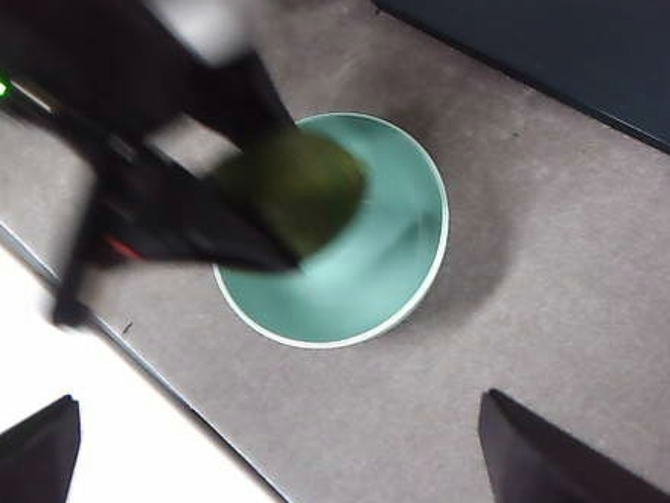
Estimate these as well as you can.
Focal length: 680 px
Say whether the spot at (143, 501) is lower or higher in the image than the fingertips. In the image, the spot at (143, 501) appears lower than the fingertips.
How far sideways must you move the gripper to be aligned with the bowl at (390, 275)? For the fingers to line up with the bowl at (390, 275), the hand should shift 6.0 cm right.
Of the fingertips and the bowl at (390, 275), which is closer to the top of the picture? The bowl at (390, 275) is nearer the top of the picture than the fingertips.
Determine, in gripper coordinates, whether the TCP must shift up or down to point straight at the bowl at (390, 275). In the end effector's frame, pointing straight at the bowl at (390, 275) requires the gripper to move down.
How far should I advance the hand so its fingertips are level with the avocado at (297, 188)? The fingertips would draw even with the avocado at (297, 188) after a forward move of 12.5 cm.
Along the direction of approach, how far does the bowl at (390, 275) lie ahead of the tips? For the fingertips to be even with the bowl at (390, 275), the arm must advance 23.9 cm.
